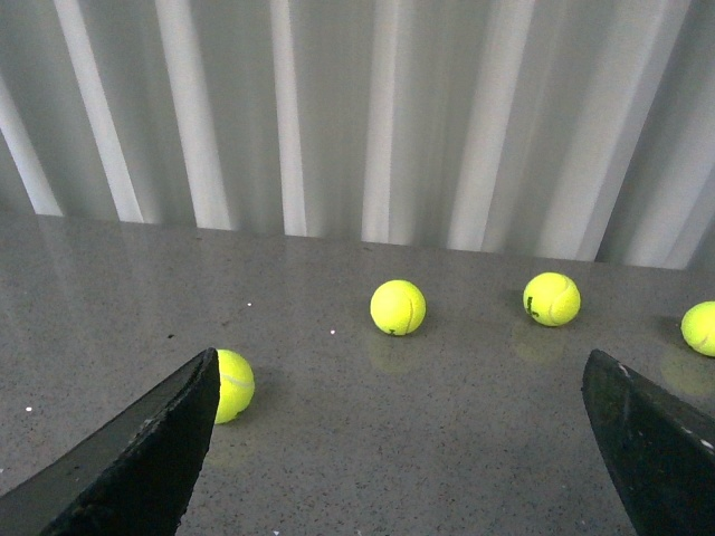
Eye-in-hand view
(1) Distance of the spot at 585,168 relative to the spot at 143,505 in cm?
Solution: About 73.0 cm.
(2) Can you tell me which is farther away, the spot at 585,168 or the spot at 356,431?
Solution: The spot at 585,168.
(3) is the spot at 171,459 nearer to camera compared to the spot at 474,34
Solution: Yes.
